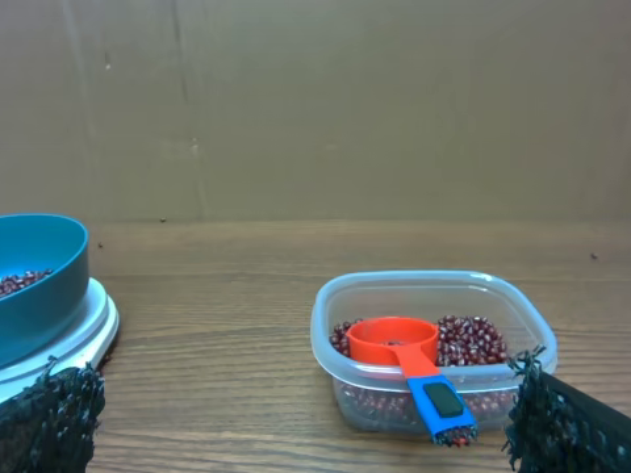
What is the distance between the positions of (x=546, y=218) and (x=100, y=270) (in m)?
0.612

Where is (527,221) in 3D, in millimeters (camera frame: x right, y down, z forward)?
(308, -22, 619)

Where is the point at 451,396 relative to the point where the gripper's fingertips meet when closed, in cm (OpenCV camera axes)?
(6.9, 4.6, 11.9)

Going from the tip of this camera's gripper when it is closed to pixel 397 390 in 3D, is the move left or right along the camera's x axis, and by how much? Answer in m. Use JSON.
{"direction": "right", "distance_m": 0.049}

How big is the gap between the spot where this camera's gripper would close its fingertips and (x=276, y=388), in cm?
26.1

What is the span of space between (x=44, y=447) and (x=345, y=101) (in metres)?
0.539

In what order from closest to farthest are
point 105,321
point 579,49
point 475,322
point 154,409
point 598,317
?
point 154,409, point 475,322, point 105,321, point 598,317, point 579,49

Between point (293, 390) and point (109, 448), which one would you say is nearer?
point (109, 448)

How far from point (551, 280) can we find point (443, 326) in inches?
7.87

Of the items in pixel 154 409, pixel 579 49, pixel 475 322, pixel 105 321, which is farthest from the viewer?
pixel 579 49

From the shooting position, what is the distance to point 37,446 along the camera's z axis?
0.244 ft

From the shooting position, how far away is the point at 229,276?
0.493 meters

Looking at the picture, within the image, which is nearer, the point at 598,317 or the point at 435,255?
the point at 598,317

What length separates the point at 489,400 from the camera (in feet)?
0.870

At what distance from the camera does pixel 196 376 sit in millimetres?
351

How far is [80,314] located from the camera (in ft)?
1.184

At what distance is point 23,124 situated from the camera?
58.3 cm

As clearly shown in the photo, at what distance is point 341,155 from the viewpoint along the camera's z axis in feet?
1.943

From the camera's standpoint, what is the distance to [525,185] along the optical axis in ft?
1.990

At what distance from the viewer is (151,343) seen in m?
0.389

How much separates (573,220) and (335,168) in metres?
0.355

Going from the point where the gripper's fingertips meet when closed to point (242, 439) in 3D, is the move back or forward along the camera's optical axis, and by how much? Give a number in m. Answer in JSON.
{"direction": "forward", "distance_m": 0.202}

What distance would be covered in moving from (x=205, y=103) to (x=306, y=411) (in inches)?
16.54

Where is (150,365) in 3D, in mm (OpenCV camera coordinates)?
(-141, 111, 363)

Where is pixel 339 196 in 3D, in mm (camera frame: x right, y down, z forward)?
(35, -58, 618)

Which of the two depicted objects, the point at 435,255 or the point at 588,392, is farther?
the point at 435,255

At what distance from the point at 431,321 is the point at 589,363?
137mm
